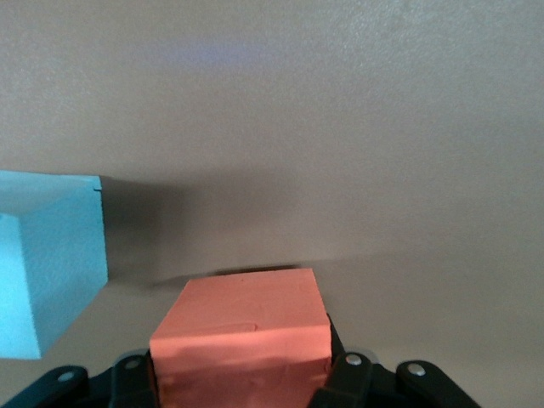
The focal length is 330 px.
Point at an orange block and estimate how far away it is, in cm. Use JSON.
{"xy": [242, 340], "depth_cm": 10.5}
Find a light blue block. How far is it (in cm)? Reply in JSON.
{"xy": [53, 268], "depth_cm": 12.7}
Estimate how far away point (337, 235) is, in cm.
17.2
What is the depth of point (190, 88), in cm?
15.0
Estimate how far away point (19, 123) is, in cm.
15.4
